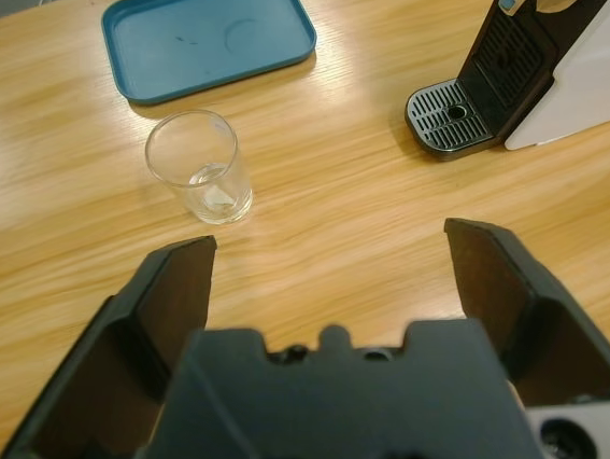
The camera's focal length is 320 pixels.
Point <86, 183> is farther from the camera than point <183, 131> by 5 centimetres.
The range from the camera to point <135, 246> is 33 centimetres.
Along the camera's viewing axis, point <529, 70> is 27 centimetres out.
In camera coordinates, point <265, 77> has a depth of 40 centimetres.
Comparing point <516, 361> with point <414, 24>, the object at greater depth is point <414, 24>.
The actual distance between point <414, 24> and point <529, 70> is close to 21 centimetres.
